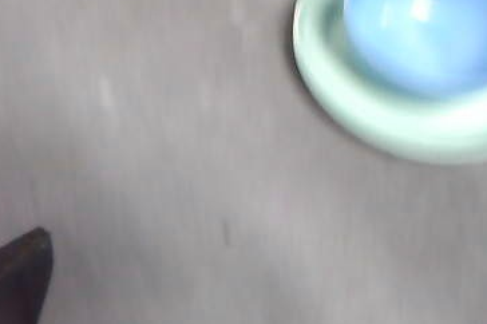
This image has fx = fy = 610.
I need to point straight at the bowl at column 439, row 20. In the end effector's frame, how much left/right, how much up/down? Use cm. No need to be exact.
right: 12, down: 4
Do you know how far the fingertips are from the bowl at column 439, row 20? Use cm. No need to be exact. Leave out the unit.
39
